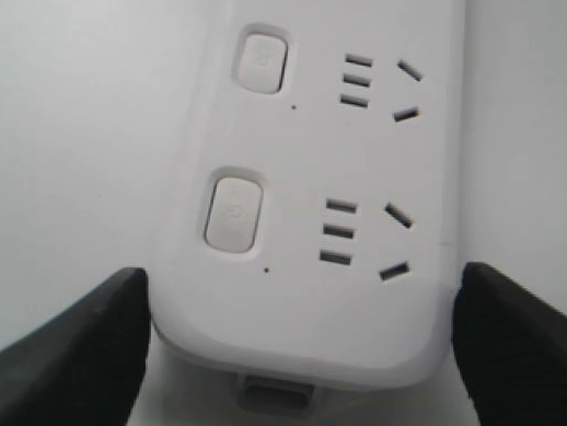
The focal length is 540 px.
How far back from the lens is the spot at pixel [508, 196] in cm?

17.1 centimetres

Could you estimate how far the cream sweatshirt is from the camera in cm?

Not in this picture

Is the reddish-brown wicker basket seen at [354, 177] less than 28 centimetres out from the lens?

Not found

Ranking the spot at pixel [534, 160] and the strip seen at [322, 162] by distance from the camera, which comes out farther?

The spot at pixel [534, 160]

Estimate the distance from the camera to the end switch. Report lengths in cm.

12.4 centimetres

